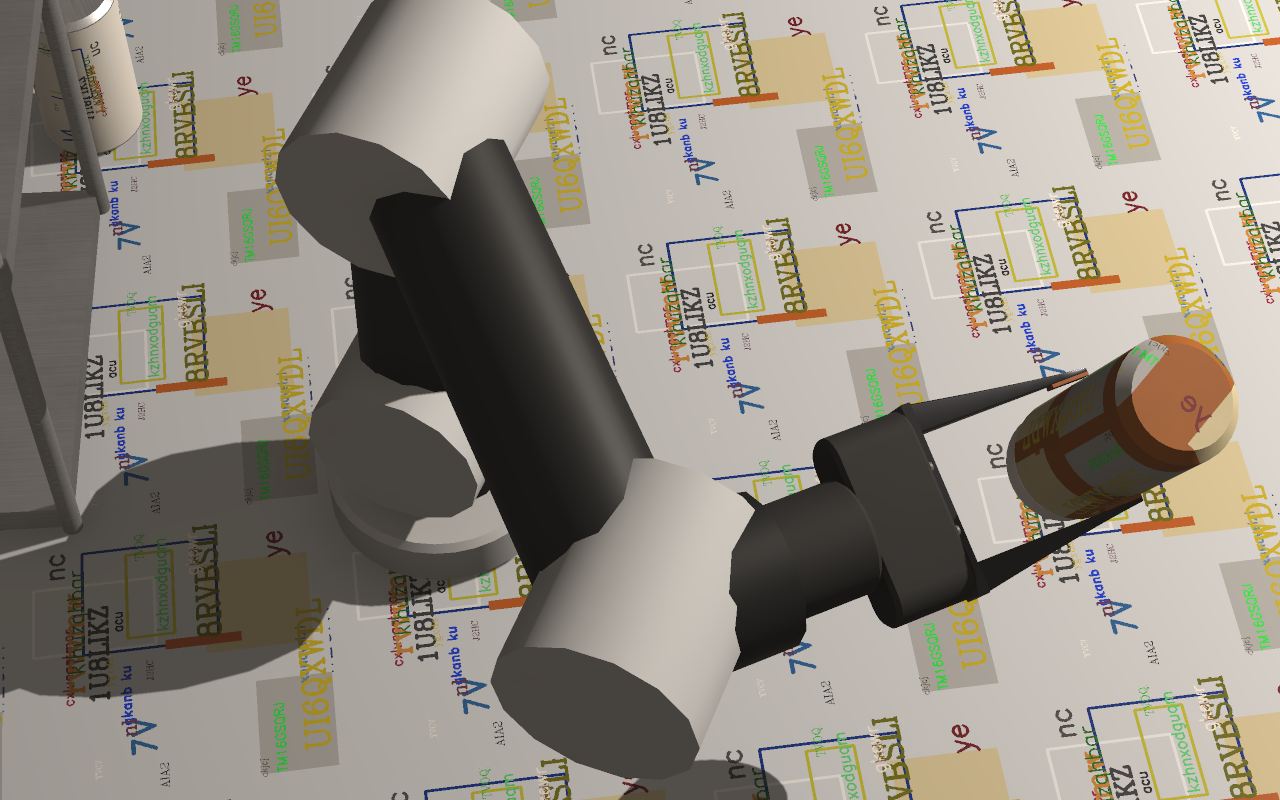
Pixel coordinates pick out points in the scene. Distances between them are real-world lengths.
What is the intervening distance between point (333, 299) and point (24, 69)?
0.269 m

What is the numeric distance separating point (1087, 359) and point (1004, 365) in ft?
0.172

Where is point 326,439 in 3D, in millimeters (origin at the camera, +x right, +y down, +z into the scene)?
(-179, 23, 1611)

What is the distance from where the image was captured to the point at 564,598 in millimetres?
1302

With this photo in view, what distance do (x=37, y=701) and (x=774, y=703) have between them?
425mm

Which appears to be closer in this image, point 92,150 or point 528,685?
point 528,685

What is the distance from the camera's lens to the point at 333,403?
1579 millimetres

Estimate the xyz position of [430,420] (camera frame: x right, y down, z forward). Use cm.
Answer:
(-11.6, 1.1, 156.3)

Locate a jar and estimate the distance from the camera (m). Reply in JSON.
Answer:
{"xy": [1123, 429], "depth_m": 1.364}

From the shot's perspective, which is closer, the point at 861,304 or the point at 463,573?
the point at 463,573

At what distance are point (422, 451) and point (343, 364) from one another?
0.236ft

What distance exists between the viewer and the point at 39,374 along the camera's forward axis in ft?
5.747

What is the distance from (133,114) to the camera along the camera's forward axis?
74.04 inches

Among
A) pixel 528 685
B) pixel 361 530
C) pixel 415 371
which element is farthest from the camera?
pixel 361 530

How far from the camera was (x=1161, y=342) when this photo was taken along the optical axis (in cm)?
137.4

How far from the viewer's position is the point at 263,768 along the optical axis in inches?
63.00

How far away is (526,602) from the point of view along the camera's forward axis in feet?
4.351

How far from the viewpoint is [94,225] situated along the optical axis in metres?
1.830
